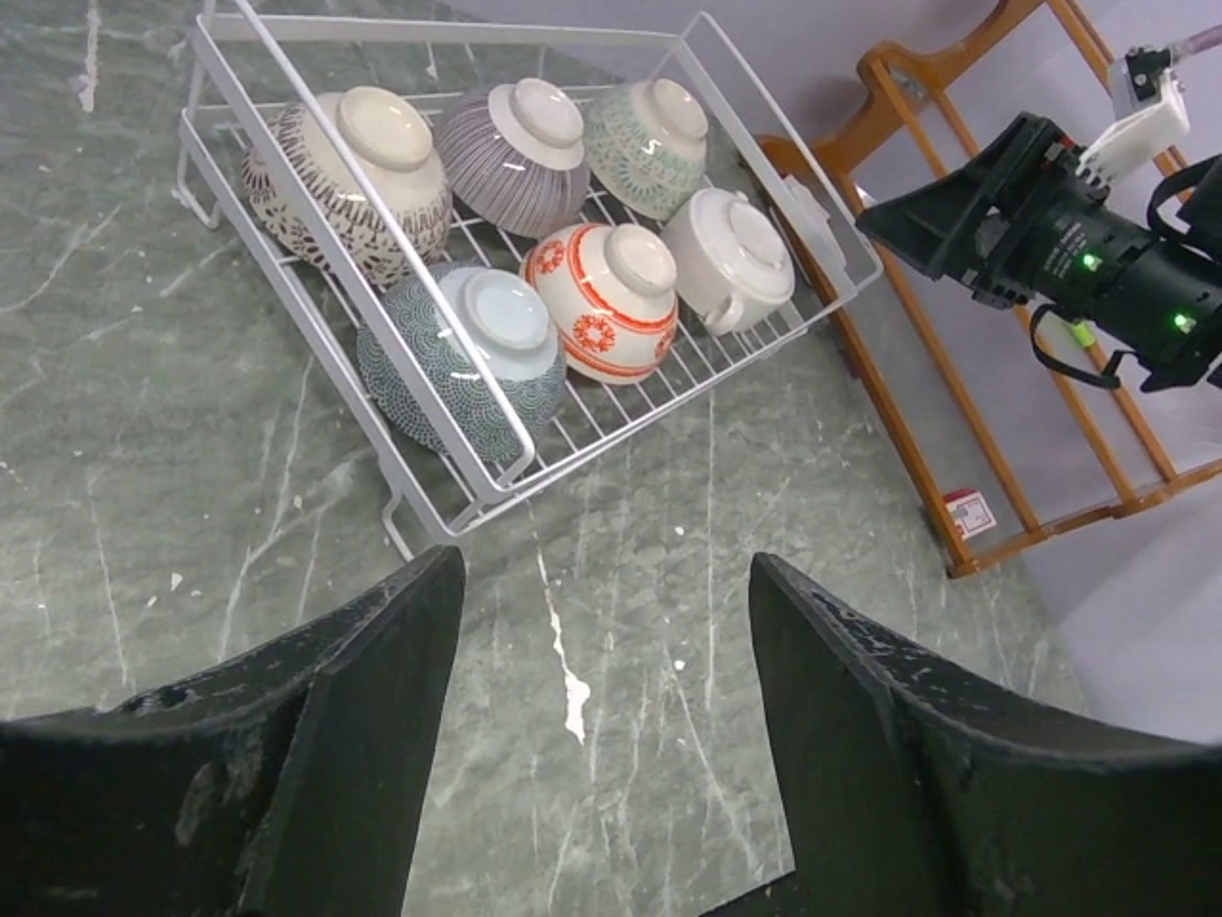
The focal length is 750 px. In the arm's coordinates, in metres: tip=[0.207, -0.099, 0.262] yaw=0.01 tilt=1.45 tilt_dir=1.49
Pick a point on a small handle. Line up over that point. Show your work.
Small handle: pixel (718, 323)
Spot straight below the gripper: (286, 749)
Gap right in the picture ≈ 0.217 m
Gap up in the picture ≈ 0.307 m
Picture right, in the arm's axes = (cos(yaw), sin(yaw)) = (cos(0.01), sin(0.01)) = (1.000, 0.010)
Picture up, in the arm's axes = (-sin(yaw), cos(yaw)) = (-0.010, 1.000)
Move = gap right × picture right + gap up × picture up = 0.217 × (1.000, 0.010) + 0.307 × (-0.010, 1.000) = (0.214, 0.309) m
Goal = tip + move = (0.207, -0.099) + (0.214, 0.309) = (0.421, 0.210) m
Length of the move = √(0.214² + 0.309²) = 0.376 m
Lined up already (within 0.02 m)? 0.376 ≥ 0.02, so no
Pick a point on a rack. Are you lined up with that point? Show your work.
Rack: pixel (451, 491)
Spot straight below the gripper: (286, 749)
Gap right in the picture ≈ 0.059 m
Gap up in the picture ≈ 0.149 m
Picture right, in the arm's axes = (cos(yaw), sin(yaw)) = (cos(0.01), sin(0.01)) = (1.000, 0.010)
Picture up, in the arm's axes = (-sin(yaw), cos(yaw)) = (-0.010, 1.000)
Move = gap right × picture right + gap up × picture up = 0.059 × (1.000, 0.010) + 0.149 × (-0.010, 1.000) = (0.058, 0.150) m
Goal = tip + move = (0.207, -0.099) + (0.058, 0.150) = (0.265, 0.051) m
Length of the move = √(0.058² + 0.150²) = 0.161 m
Lined up (within 0.02 m)? 0.161 ≥ 0.02, so no
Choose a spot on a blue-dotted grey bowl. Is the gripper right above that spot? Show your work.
Blue-dotted grey bowl: pixel (503, 314)
Spot straight below the gripper: (286, 749)
Gap right in the picture ≈ 0.035 m
Gap up in the picture ≈ 0.196 m
Picture right, in the arm's axes = (cos(yaw), sin(yaw)) = (cos(0.01), sin(0.01)) = (1.000, 0.010)
Picture up, in the arm's axes = (-sin(yaw), cos(yaw)) = (-0.010, 1.000)
Move = gap right × picture right + gap up × picture up = 0.035 × (1.000, 0.010) + 0.196 × (-0.010, 1.000) = (0.033, 0.196) m
Goal = tip + move = (0.207, -0.099) + (0.033, 0.196) = (0.240, 0.097) m
Length of the move = √(0.033² + 0.196²) = 0.199 m
Lined up (within 0.02 m)? 0.199 ≥ 0.02, so no
